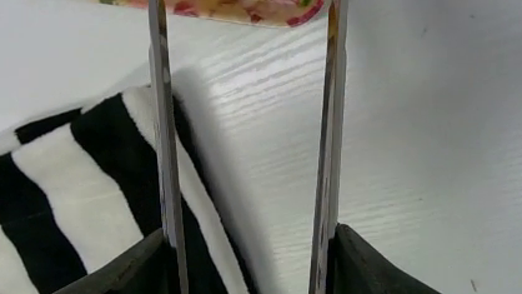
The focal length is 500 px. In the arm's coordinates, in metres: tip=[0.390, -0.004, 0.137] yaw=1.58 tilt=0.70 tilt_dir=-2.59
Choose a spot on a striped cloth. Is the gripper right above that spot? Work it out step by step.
Striped cloth: pixel (11, 220)
Spot straight below the gripper: (346, 151)
Gap right in the image ≈ -0.232 m
Gap up in the image ≈ -0.067 m
Image right, in the arm's axes = (cos(yaw), sin(yaw)) = (cos(1.58), sin(1.58)) = (-0.009, 1.000)
Image up, in the arm's axes = (-sin(yaw), cos(yaw)) = (-1.000, -0.009)
Move = gap right · image right + gap up · image up = -0.232 · (-0.009, 1.000) + (-0.067) · (-1.000, -0.009) = (0.069, -0.231) m
Target = tip + move = (0.390, -0.004) + (0.069, -0.231) = (0.459, -0.235) m
Distance to move = √(0.069² + (-0.231)²) = 0.241 m
Lined up (within 0.02 m)? 0.241 ≥ 0.02, so no
